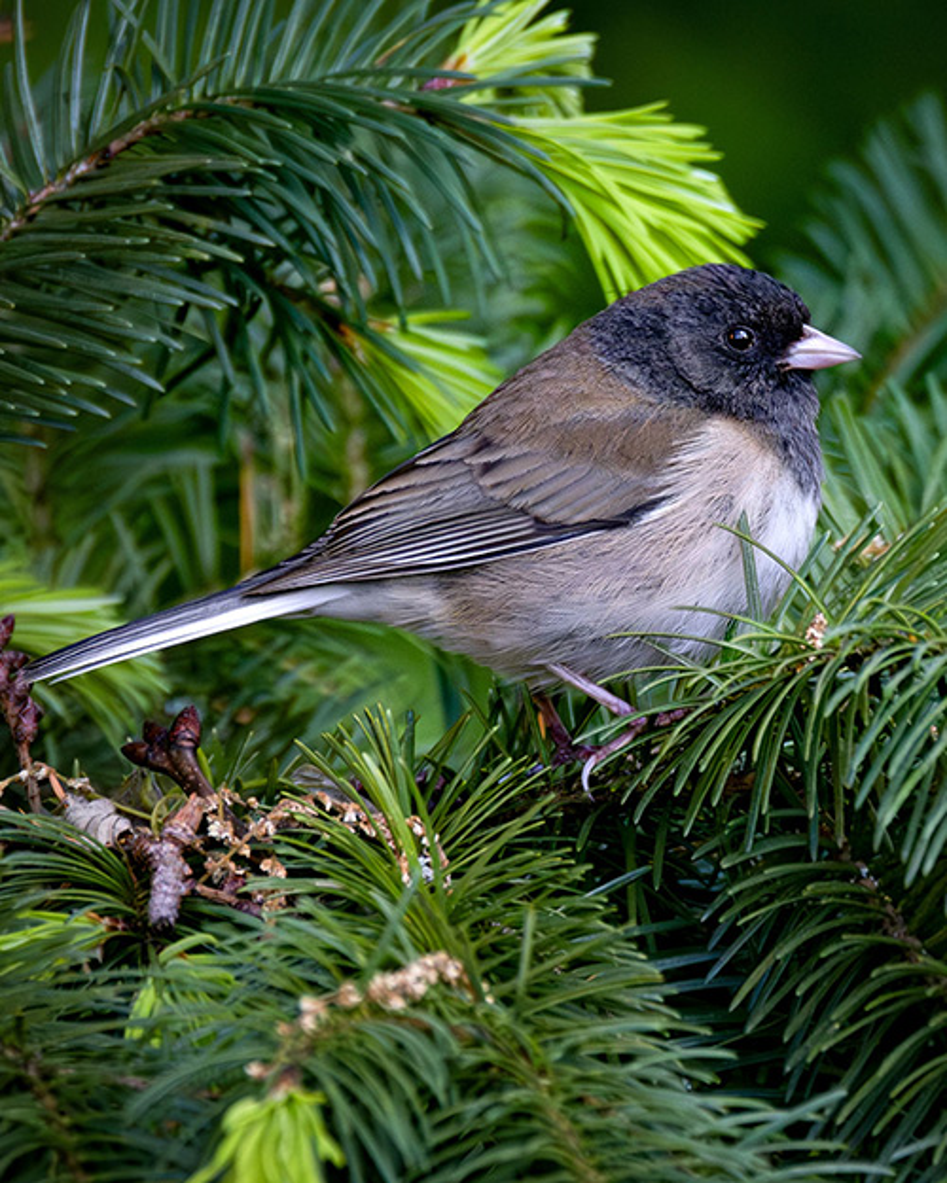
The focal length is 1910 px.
I'd like to know the width of the bird at (576,502). Measure in cm. Return JSON. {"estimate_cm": 5.8}
How far does the bird at (576,502) extend at its longest, in cm? Return JSON. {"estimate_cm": 14.3}
Range to the bird at (576,502), in cm? Return JSON. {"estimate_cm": 30.9}
